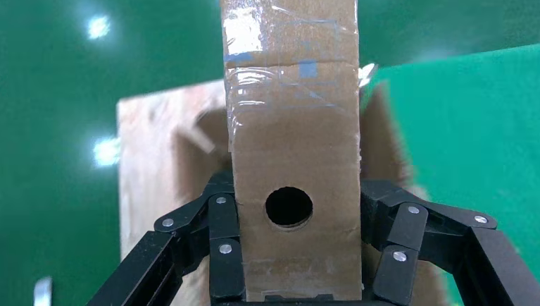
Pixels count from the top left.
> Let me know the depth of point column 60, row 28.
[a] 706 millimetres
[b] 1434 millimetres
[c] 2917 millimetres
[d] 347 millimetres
a
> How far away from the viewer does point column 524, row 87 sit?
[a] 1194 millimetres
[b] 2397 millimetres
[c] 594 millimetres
c
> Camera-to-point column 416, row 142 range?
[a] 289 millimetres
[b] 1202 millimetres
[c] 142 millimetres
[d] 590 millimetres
d
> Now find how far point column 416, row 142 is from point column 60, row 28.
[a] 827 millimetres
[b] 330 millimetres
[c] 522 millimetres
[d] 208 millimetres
a
